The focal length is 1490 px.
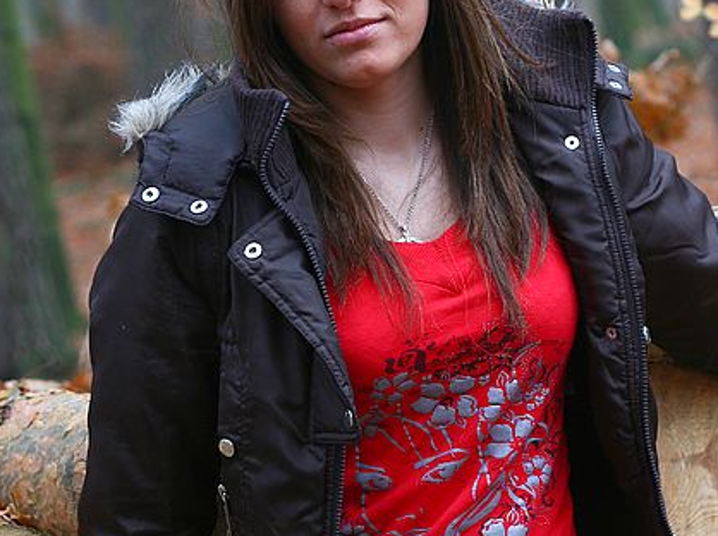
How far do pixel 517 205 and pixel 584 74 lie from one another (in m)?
0.28

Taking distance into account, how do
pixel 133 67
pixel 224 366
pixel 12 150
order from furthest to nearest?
pixel 133 67 → pixel 12 150 → pixel 224 366

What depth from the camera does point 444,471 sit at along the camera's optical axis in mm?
2371

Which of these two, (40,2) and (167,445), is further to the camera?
(40,2)

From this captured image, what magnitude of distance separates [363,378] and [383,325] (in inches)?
3.6

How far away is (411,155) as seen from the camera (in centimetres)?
251

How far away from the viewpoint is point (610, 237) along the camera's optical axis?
2.41 meters

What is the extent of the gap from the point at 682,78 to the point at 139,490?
354 cm

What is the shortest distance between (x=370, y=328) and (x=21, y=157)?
717 cm

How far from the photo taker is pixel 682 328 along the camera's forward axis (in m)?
2.59

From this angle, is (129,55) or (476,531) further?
(129,55)

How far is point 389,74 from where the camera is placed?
247 cm

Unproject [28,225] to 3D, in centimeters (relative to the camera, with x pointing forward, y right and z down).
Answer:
(908, -198, -25)

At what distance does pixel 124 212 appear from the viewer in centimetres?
228

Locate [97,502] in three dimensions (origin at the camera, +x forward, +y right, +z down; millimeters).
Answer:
(2369, -413, 370)

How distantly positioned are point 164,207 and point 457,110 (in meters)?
0.54

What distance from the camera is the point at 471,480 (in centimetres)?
239

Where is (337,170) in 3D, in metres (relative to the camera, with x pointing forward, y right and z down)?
(2.39, -0.03, -0.15)

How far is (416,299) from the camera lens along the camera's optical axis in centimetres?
231

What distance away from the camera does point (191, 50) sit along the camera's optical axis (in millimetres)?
2698

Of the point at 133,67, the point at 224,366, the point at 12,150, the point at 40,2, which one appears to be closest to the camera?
the point at 224,366

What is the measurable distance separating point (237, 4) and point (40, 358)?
6922 mm
